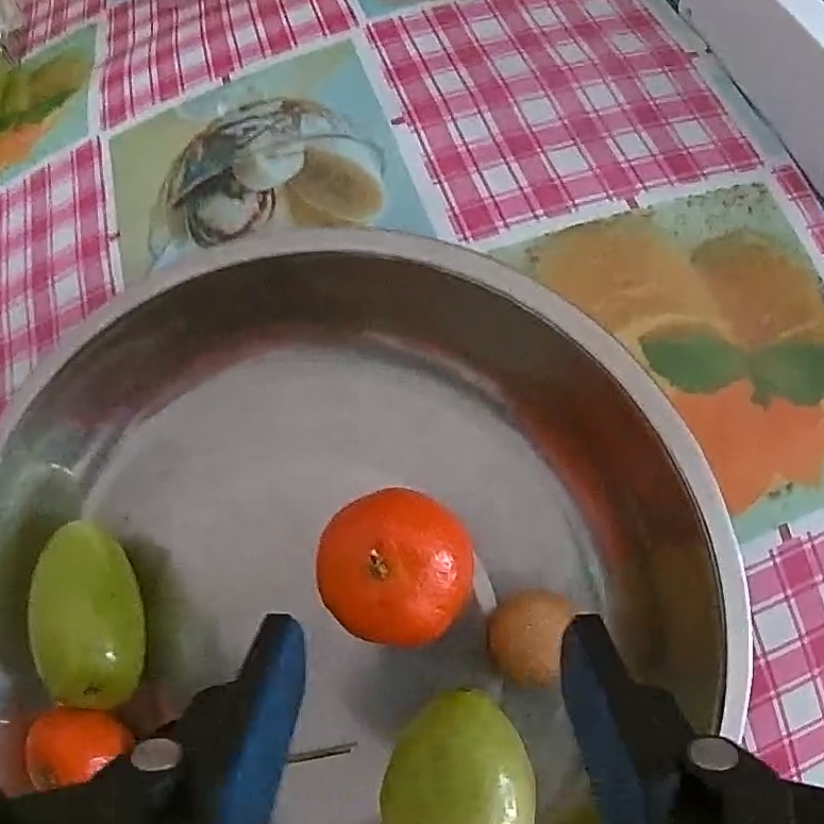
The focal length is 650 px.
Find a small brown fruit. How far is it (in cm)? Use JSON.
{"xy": [531, 638], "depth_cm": 15.6}
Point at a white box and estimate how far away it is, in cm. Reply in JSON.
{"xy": [802, 63], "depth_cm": 17.2}
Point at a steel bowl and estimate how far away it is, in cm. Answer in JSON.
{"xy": [663, 414], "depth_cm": 15.2}
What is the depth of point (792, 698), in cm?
16.0
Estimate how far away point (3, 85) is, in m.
0.248
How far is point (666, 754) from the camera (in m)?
0.074
